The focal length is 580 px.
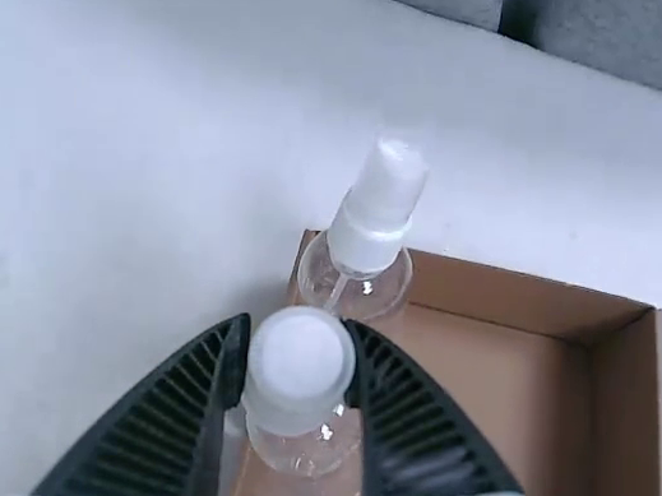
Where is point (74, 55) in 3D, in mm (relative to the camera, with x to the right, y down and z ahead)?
(-171, -129, 383)

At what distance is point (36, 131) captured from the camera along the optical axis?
1.159ft

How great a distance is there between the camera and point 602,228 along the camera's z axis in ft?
1.100

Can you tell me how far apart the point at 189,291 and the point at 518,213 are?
0.190 metres

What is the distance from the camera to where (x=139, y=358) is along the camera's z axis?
0.288m

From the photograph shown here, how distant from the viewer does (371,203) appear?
0.538 feet

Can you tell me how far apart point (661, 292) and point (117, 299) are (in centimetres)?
28.8

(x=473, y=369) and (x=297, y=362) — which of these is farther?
(x=473, y=369)

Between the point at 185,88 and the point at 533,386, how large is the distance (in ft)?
0.890

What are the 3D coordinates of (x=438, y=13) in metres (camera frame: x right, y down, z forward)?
(0.071, -0.156, 0.398)

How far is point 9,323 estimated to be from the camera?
0.967ft

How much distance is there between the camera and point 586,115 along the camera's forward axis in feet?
1.227

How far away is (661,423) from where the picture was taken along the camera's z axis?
22.4 centimetres

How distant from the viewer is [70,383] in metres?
0.281

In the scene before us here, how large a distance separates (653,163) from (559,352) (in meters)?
0.141

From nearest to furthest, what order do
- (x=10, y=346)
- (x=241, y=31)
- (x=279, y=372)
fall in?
1. (x=279, y=372)
2. (x=10, y=346)
3. (x=241, y=31)
